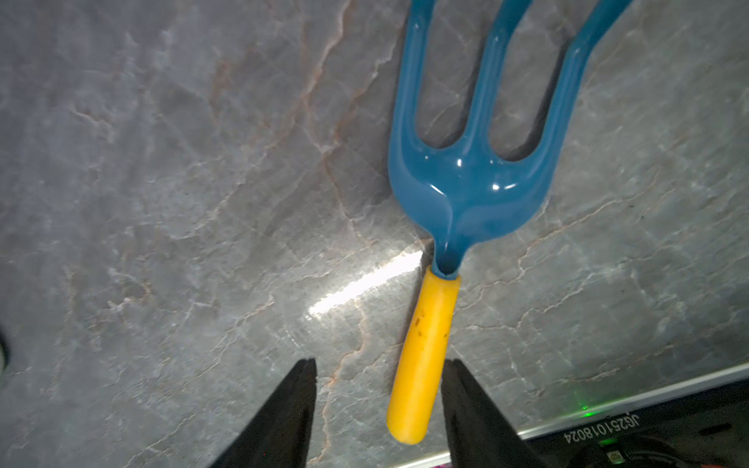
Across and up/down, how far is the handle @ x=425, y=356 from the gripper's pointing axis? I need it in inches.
Right: 1.0 in, then down: 1.0 in

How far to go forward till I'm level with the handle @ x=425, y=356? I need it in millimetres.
28 mm

